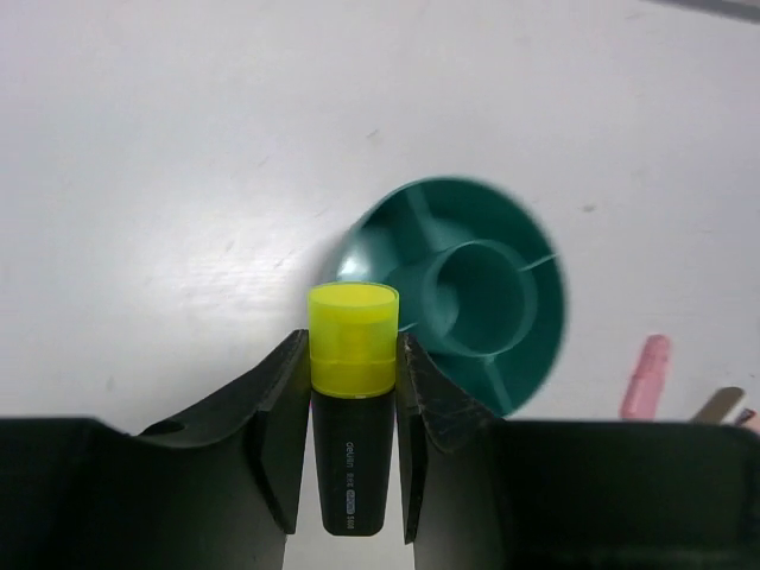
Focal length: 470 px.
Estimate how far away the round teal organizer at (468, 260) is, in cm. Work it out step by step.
True span ≈ 14.3 cm
Opposite edges: (378, 204), (557, 350)
Span in the image = √((557 − 378)² + (350 − 204)²) = 231 px
Distance from the camera = focal length × true span ÷ span in the image = 470 × 14.3 ÷ 231 = 29.1 cm
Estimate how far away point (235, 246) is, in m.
0.335
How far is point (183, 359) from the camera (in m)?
0.318
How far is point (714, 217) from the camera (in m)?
0.466
